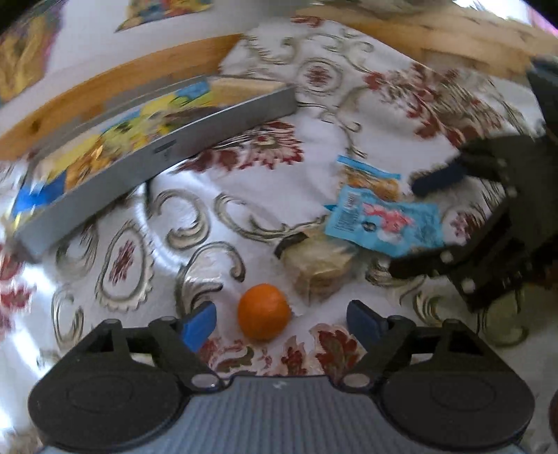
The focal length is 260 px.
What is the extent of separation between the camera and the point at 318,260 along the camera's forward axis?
17.1cm

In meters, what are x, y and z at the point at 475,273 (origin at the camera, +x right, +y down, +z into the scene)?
(0.103, 0.017, 0.108)

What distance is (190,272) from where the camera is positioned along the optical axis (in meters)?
0.16

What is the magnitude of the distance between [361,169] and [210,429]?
0.835 feet

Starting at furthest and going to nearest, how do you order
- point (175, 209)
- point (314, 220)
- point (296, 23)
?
point (296, 23)
point (314, 220)
point (175, 209)

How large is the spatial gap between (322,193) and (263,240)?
0.07 meters

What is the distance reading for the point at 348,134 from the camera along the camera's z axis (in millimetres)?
287

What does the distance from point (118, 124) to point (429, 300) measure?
1.578 feet

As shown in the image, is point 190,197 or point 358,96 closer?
point 190,197

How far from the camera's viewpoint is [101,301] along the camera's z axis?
0.15 metres

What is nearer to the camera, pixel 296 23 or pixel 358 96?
pixel 358 96

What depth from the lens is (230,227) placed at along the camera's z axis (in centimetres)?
19.6

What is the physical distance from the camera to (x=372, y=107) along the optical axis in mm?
283

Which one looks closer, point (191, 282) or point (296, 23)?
point (191, 282)

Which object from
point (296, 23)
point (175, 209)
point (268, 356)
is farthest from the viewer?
point (296, 23)

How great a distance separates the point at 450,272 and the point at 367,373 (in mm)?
100

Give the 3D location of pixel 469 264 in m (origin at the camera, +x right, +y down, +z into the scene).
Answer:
(0.103, 0.012, 0.114)

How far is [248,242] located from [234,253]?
16mm

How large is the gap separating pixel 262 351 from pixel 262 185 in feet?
0.46

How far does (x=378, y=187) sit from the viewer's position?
238mm

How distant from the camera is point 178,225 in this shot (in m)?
0.19

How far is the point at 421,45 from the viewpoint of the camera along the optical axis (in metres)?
0.35

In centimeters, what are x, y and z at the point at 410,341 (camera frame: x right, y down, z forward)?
(4.5, 3.5, 7.9)
